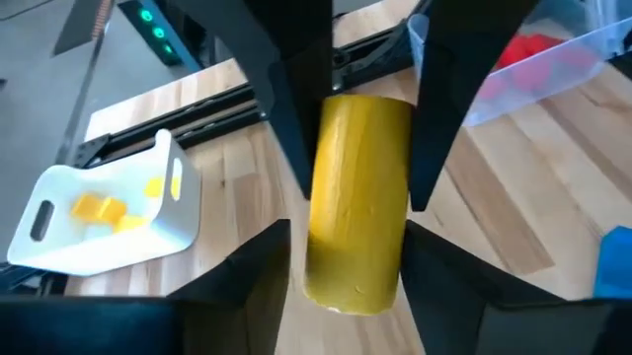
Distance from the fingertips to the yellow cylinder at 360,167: 3.3 cm.
